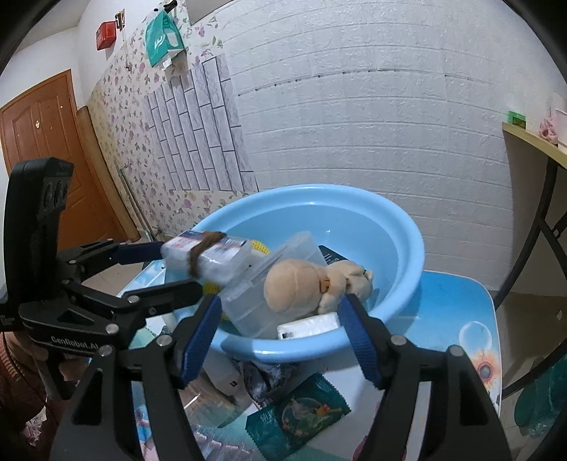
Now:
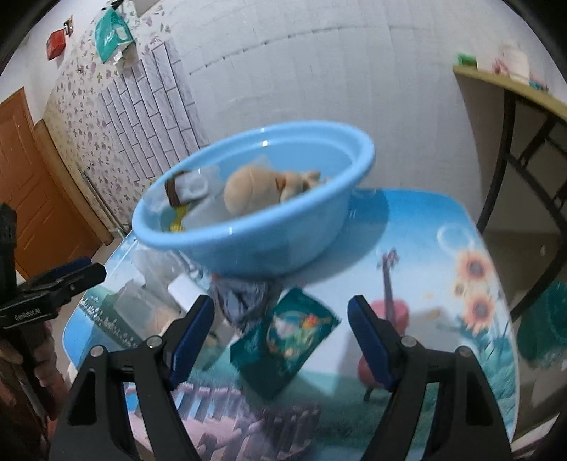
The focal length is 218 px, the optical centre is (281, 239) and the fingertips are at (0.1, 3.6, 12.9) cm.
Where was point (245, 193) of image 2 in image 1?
[286, 298]
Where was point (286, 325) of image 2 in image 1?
[301, 408]
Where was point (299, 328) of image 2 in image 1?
[313, 413]
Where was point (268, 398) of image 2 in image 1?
out of view
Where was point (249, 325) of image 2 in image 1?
[267, 401]
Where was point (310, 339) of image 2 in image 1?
[320, 424]
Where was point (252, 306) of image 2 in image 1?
[274, 389]
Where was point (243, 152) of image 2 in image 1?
[285, 208]
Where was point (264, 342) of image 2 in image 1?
[279, 418]
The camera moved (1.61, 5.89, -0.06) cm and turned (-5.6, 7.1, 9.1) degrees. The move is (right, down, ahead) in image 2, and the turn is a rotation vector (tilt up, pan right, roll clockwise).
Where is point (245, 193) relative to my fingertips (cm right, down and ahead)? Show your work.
In image 1: (286, 298)
Lens distortion: small
Without the rotation = (286, 298) rotated by (5.6, -7.1, -9.1) degrees = (267, 276)
Shift in y = 276 - 193 = 83 px
Pixels from centre = 276 - 239 = 37 px
Depth = (focal length × move down - pixels from centre × move ahead) / shift = (218 × 5.89 - 37 × (-0.06)) / 83 = (1284.02 - (-2.22)) / 83 = 1286.24 / 83 = 15.5 cm
Right of the camera = (x - centre x) × depth / focal length = (245 - 281) × 15.5 / 218 = -2.6 cm
Down from the camera = (y - centre y) × depth / focal length = (193 - 239) × 15.5 / 218 = -3.3 cm
Offset = (right, down, depth) - fingertips = (-2.6, -3.3, 15.5) - (0.1, 3.6, 12.9) = (-2.7, -6.9, 2.6) cm
Between the fingers? no
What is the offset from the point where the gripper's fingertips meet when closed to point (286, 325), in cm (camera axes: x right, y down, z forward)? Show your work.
In image 1: (301, 408)
Lens distortion: too large to triangulate
Depth by eye ≈ 15.7 cm
Right of the camera ≈ 0.4 cm
Down from the camera ≈ 6.5 cm
Offset = (right, down, depth) - fingertips = (0.4, 6.5, 15.7) - (0.1, 3.6, 12.9) = (0.3, 2.9, 2.8) cm
Between the fingers? no
